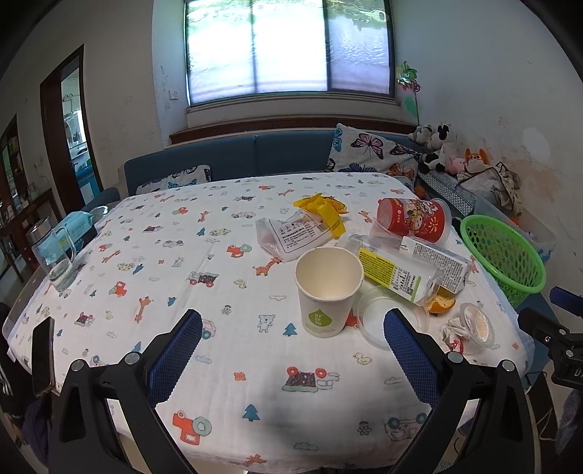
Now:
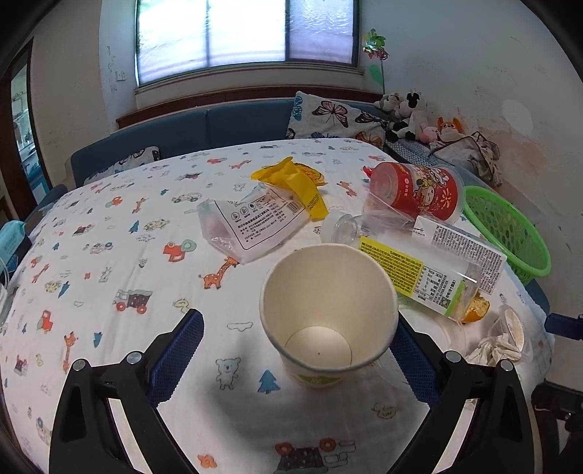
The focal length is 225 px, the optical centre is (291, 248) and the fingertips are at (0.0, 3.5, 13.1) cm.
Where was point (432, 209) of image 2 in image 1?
[421, 232]
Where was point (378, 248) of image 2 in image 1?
[369, 255]
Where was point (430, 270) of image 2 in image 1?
[399, 269]
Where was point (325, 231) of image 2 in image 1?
[340, 244]
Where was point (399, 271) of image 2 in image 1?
[381, 270]
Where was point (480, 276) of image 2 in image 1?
[443, 277]
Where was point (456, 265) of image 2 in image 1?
[425, 269]
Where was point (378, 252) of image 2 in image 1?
[369, 257]
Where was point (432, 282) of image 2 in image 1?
[401, 277]
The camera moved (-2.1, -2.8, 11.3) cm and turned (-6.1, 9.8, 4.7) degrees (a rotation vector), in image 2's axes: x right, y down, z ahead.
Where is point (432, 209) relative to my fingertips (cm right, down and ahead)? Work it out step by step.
Match in image 1: (421, 232)
Lens distortion: significant, but it mostly cancels in the depth
Corrected for the turn = (421, 232) rotated by (6.1, -9.8, -4.7) degrees = (373, 201)
Shift in x = 373 - 432 = -59 px
Pixels from centre = 373 - 291 = 82 px
Depth = (focal length * move right - pixels from centre * move ahead) / shift = (225 * (-2.1) - 82 * 11.3) / (-59) = (-472.5 - 926.6) / (-59) = -1399.1 / (-59) = 23.7 cm
Right of the camera: about 17.6 cm
Down from the camera: about -4.8 cm
Offset = (right, down, depth) - fingertips = (17.6, -4.8, 23.7) - (0.0, 3.5, 13.1) = (17.6, -8.3, 10.6) cm
If I closed now, would that point be between the fingertips? no
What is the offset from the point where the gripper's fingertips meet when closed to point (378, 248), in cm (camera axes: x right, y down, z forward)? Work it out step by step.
Match in image 1: (369, 255)
Lens distortion: small
Corrected for the turn = (369, 255) rotated by (6.1, -9.8, -4.7) degrees = (327, 227)
Shift in x = 327 - 378 = -51 px
Pixels from centre = 327 - 291 = 36 px
Depth = (focal length * move right - pixels from centre * move ahead) / shift = (225 * (-2.1) - 36 * 11.3) / (-51) = (-472.5 - 406.8) / (-51) = -879.3 / (-51) = 17.2 cm
Right of the camera: about 7.0 cm
Down from the camera: about 0.0 cm
Offset = (right, down, depth) - fingertips = (7.0, 0.0, 17.2) - (0.0, 3.5, 13.1) = (7.0, -3.5, 4.1) cm
If I closed now, would that point be between the fingertips? no
